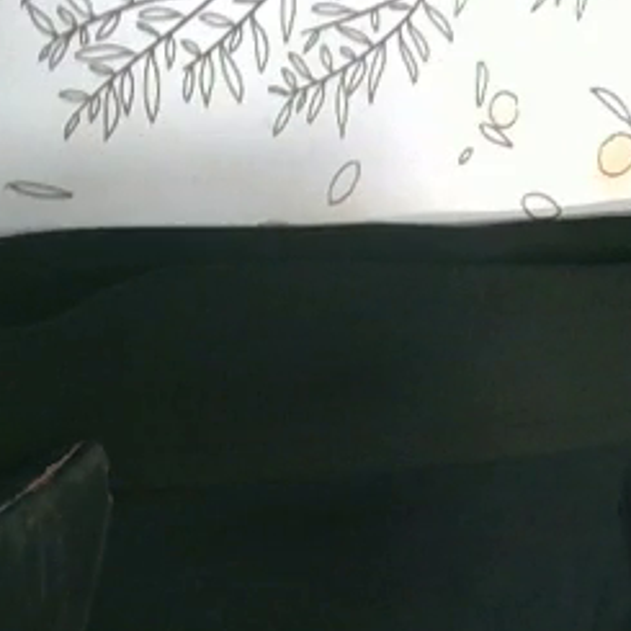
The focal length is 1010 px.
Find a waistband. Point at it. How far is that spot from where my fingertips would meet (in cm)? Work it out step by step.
Where the fingertips would meet: pixel (362, 471), depth: about 14.9 cm
Waistband: pixel (547, 341), depth: about 18.2 cm
Forward = object depth - fingertip depth = 18.2 - 14.9 = 3.3 cm
Right of the fingertips: about 3.3 cm
Down from the fingertips: about -1.9 cm
Total distance = sqrt(forward^2 + right^2 + down^2) = sqrt(3.3^2 + 3.3^2 + (-1.9)^2) = 5.0 cm
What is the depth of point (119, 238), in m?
0.146
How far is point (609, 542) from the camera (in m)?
0.210
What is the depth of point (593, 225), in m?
0.183
